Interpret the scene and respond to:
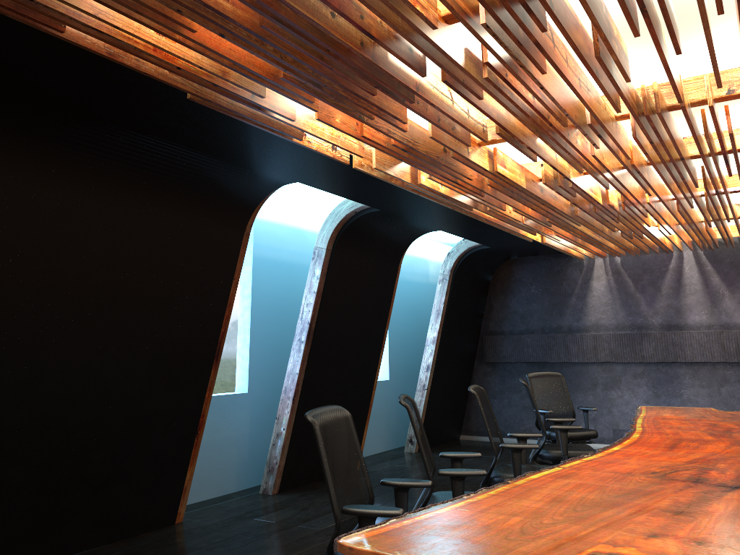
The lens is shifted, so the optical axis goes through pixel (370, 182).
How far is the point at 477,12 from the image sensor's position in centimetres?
292

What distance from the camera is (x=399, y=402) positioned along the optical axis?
13.3 feet

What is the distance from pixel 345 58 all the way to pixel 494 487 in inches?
92.9

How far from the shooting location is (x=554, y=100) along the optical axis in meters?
3.66

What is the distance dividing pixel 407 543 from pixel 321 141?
9.27 feet

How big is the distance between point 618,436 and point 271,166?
7.51 meters

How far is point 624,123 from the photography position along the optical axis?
5.96 metres

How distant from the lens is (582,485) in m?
3.35

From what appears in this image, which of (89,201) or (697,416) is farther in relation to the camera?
(697,416)

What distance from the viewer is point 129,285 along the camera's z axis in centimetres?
510

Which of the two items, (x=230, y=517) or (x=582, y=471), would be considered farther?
(x=230, y=517)

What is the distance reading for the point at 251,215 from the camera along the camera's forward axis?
6.15 metres

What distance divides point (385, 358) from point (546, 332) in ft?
8.98

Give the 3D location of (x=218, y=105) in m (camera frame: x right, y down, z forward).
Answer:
(-0.88, -0.45, 3.69)

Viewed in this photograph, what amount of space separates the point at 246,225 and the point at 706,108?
432 cm

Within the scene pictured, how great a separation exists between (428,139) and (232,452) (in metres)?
4.61

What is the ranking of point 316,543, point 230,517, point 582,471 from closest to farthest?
point 582,471 → point 316,543 → point 230,517

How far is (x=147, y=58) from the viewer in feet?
10.2

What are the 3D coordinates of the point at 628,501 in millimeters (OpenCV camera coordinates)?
(1227, 1514, 3010)

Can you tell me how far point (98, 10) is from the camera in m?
2.73

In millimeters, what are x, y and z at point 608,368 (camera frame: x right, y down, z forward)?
(3746, 2934, 9970)

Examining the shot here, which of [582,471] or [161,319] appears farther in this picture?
[161,319]

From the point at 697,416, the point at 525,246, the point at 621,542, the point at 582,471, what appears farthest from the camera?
the point at 525,246
